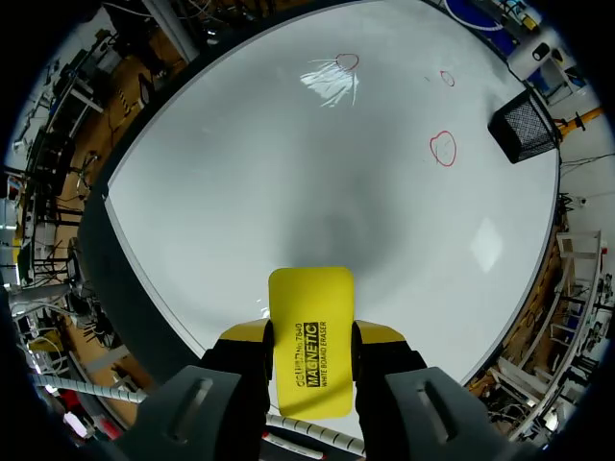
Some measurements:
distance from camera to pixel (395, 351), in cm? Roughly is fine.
7 centimetres or so.
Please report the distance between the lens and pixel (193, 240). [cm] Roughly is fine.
18 centimetres from the camera.
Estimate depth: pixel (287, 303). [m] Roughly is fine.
0.10 metres, roughly.
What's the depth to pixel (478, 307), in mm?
I'd estimate 171 millimetres.
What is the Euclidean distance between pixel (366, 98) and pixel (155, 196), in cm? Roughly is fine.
My estimate is 27 centimetres.
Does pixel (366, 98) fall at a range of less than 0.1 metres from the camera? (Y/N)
N.
